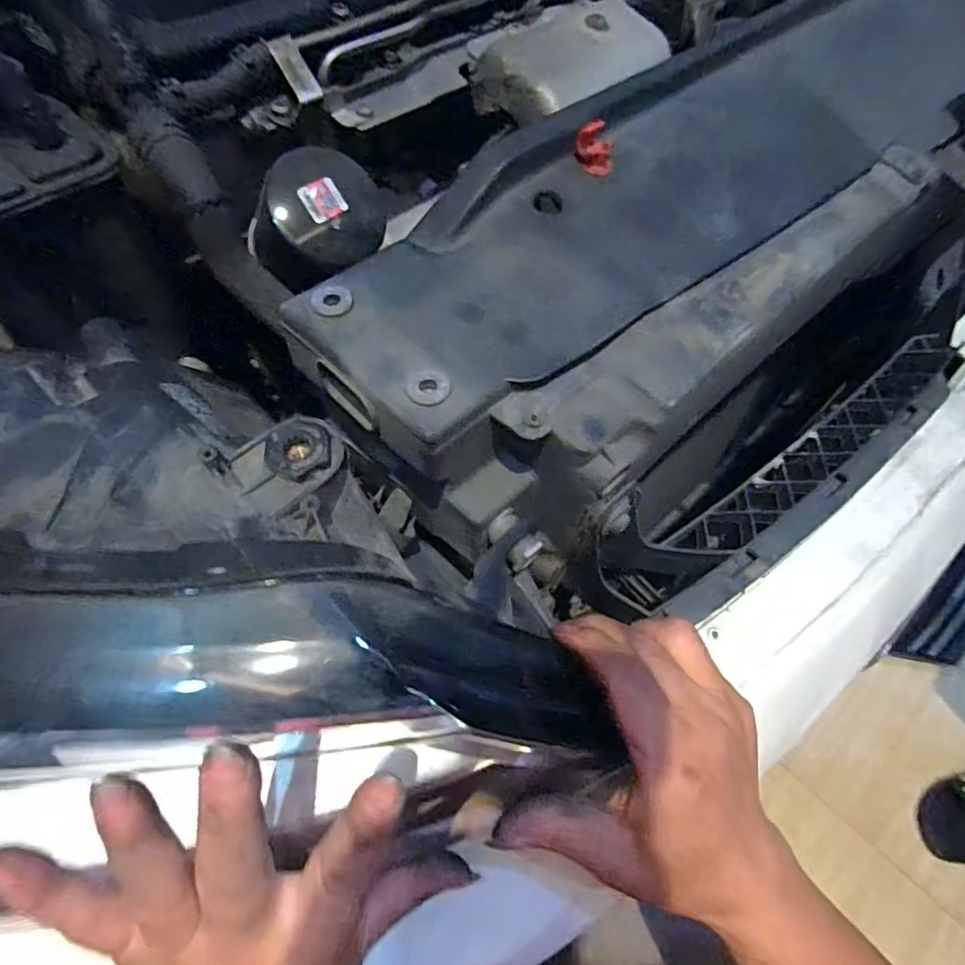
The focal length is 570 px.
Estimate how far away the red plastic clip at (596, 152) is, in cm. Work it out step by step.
Opposite edges: (596, 120), (596, 176)
Actual span ≈ 2.8 cm
Span in pixels = 176 − 120 = 56 px
Depth = focal length × actual span ÷ span in pixels = 570 × 2.8 ÷ 56 = 28.5 cm
